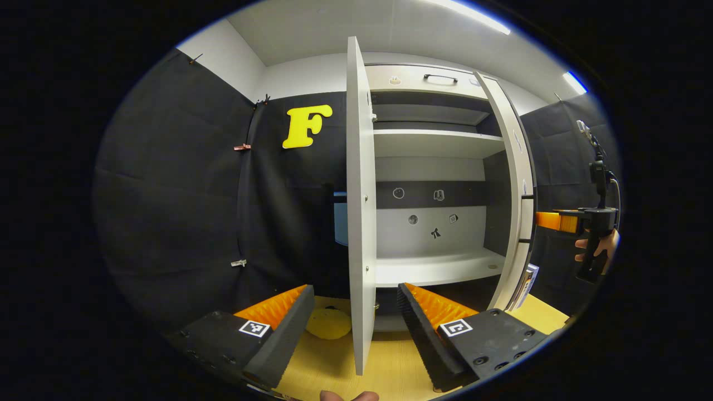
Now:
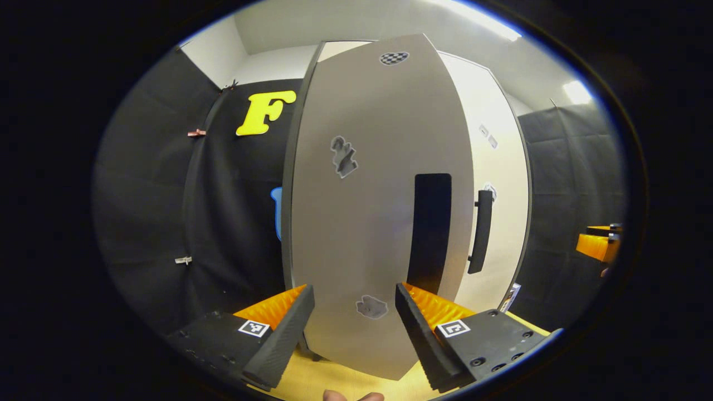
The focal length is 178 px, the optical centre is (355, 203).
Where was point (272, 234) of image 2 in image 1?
[329, 237]
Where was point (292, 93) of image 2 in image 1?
[327, 107]
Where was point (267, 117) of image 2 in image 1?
[310, 130]
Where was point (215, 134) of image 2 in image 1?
[260, 147]
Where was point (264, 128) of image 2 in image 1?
[309, 141]
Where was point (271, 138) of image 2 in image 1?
[316, 149]
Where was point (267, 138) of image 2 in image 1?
[313, 150]
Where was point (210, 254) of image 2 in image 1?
[265, 256]
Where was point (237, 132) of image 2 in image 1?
[283, 146]
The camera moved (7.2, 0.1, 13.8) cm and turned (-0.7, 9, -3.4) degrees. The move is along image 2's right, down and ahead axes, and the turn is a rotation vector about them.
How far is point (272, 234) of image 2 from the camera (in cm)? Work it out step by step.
Same point in image 1: (329, 237)
Lens distortion: too large to triangulate
Depth ≈ 74.9 cm
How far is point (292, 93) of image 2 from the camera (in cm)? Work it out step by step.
Same point in image 1: (327, 107)
Lens distortion: too large to triangulate
Depth ≈ 76.9 cm
